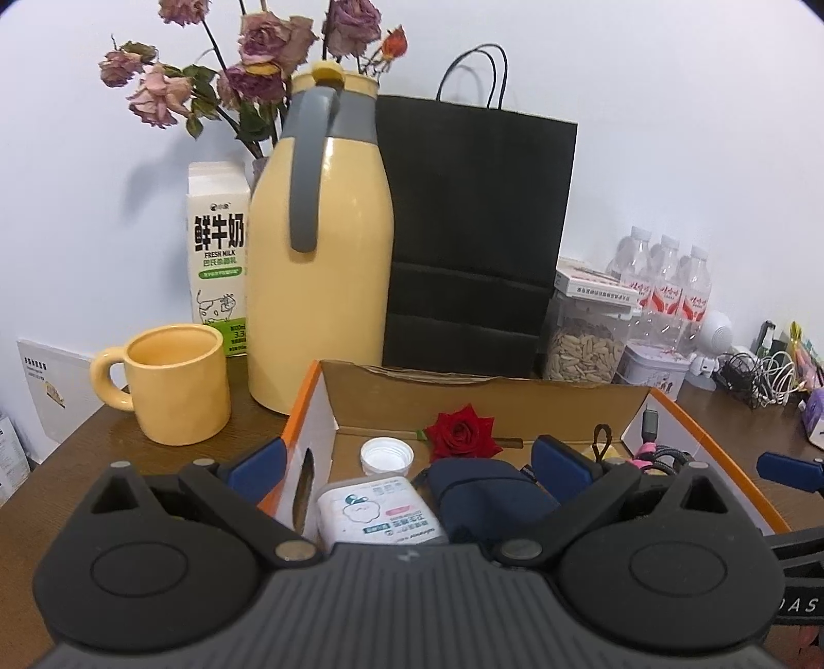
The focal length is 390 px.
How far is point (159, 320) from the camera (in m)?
0.603
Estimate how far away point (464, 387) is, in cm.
32.1
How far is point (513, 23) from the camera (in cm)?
40.2
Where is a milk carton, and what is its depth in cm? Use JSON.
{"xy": [219, 189], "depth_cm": 36.2}
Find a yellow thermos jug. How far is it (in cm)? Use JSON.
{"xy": [319, 251], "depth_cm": 28.9}
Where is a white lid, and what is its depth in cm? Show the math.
Location: (381, 454)
Opposite edges: (360, 455), (413, 455)
Size in the image = 413 - 360 = 53 px
True size ≈ 4.1 cm
Depth = focal length · true size / size in the image = 390 · 4.1 / 53 = 30.2 cm
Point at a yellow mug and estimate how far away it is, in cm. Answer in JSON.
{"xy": [175, 365], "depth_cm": 25.5}
